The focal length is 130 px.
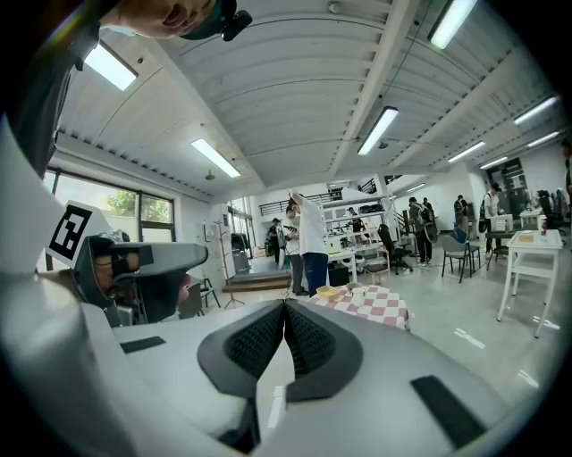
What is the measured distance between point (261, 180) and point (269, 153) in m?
0.798

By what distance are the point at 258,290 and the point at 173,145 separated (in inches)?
134.07

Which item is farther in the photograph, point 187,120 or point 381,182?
point 381,182

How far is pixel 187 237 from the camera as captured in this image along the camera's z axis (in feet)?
8.741

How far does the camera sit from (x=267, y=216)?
5653mm

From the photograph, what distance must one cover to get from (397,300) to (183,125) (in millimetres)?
2832

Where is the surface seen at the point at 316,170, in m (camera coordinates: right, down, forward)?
(0.847, -1.662, 3.520)

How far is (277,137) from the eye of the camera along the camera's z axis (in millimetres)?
2058

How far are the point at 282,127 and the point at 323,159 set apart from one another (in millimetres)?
1481

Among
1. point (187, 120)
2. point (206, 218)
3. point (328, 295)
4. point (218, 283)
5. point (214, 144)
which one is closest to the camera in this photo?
point (328, 295)

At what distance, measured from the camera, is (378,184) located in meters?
3.584

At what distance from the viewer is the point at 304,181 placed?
3.727m

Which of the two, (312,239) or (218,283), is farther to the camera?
(218,283)

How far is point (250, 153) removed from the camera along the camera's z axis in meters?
2.355

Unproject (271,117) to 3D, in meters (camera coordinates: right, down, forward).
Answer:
(-0.217, -1.610, 1.592)

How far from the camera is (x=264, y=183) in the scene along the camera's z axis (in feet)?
11.252

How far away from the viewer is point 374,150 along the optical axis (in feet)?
8.739

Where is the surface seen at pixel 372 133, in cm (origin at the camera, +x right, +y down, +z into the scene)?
(131.1, -147.2, 159.0)

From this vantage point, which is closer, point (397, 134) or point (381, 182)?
point (397, 134)

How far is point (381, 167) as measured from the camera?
138.42 inches

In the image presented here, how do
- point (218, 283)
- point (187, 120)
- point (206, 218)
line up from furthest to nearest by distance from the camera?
point (206, 218) → point (218, 283) → point (187, 120)

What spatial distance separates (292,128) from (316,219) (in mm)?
1594

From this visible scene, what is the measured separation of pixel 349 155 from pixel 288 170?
157.9 centimetres
